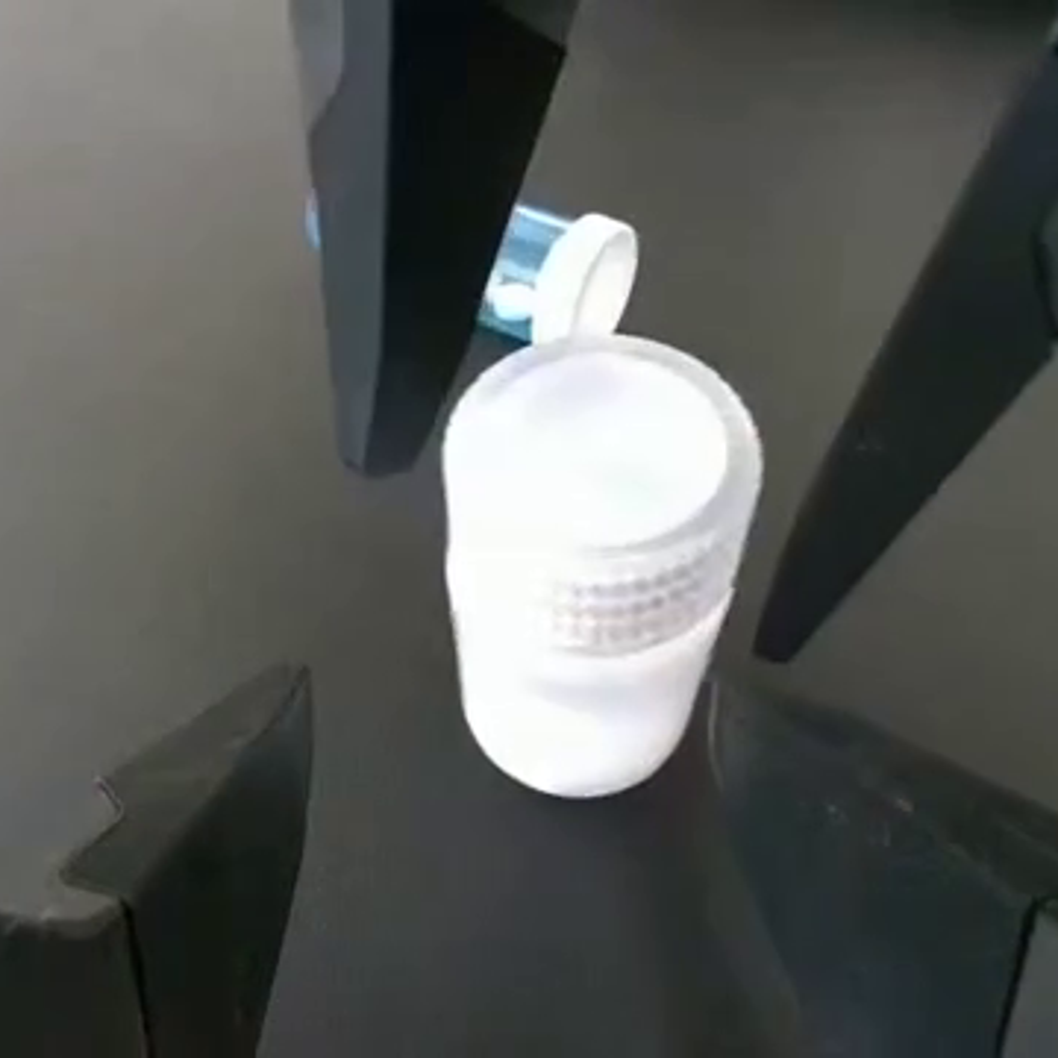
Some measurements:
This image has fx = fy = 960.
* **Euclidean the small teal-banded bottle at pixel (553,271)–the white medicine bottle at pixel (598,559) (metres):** 0.093
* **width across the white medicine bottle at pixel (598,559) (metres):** 0.029
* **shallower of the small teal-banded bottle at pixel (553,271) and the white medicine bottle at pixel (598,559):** white medicine bottle
